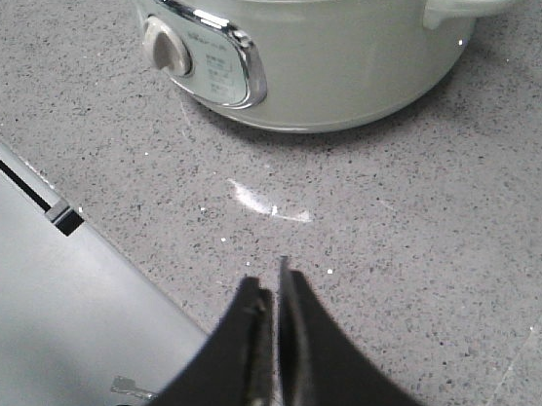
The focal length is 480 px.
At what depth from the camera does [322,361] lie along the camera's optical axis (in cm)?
7.7

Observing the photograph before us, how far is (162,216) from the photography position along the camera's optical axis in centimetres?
33.4

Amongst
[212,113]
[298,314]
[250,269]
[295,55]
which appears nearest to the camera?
[298,314]

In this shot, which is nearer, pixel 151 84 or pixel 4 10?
pixel 151 84

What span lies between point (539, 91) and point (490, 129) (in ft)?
0.171

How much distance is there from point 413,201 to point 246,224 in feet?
0.373

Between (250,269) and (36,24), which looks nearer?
(250,269)

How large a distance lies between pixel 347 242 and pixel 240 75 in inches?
5.01

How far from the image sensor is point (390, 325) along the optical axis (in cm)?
28.9

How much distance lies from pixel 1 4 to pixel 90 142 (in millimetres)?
206

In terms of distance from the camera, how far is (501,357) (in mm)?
276

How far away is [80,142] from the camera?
369 mm

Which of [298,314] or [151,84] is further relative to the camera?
[151,84]

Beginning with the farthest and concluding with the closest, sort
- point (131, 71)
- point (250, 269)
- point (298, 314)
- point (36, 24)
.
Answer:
point (36, 24)
point (131, 71)
point (250, 269)
point (298, 314)

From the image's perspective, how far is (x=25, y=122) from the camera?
1.256 ft

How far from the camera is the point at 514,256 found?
30.2 cm

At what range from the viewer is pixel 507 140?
34.0cm

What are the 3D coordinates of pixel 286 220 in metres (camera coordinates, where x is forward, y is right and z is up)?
(0.325, 0.010, -0.012)

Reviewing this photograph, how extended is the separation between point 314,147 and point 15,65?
0.274 m

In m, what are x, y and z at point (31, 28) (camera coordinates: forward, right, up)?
(0.434, -0.220, 0.160)

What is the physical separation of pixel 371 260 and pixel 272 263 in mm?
63

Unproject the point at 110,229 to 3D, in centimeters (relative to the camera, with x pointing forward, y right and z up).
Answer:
(33.3, -11.1, -1.8)

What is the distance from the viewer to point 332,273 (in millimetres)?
306
